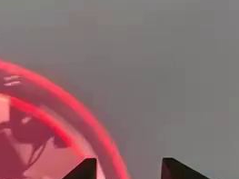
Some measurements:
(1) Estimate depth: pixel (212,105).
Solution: It's 14.2 cm away.
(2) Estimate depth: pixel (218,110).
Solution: It's 14.3 cm away.
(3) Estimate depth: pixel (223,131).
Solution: It's 14.5 cm away.
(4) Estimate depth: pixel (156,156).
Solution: It's 14.4 cm away.
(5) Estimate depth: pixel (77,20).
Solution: It's 12.8 cm away.
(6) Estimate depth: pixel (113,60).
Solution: It's 13.3 cm away.
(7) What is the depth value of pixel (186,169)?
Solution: Looks like 9.4 cm.
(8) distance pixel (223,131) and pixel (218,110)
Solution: About 1.1 cm, straight-line.
